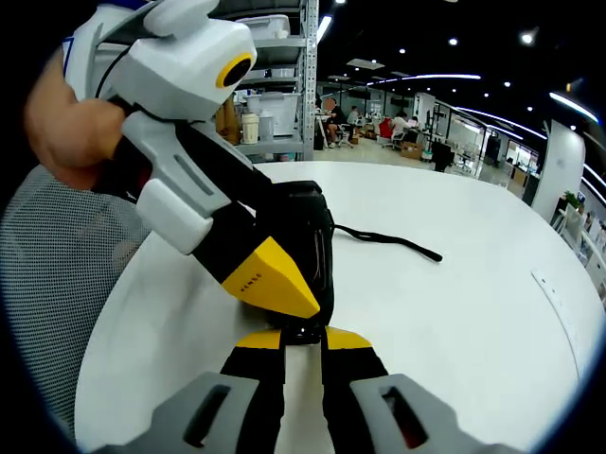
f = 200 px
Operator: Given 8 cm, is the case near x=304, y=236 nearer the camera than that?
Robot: no
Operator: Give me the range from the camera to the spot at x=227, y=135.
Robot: 86 cm
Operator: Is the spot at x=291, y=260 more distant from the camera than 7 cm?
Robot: yes
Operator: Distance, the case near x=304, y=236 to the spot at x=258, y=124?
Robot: 98 cm
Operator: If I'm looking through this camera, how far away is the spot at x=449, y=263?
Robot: 18 cm
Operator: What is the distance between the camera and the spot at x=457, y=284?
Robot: 16 cm
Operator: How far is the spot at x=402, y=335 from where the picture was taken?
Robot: 12 cm
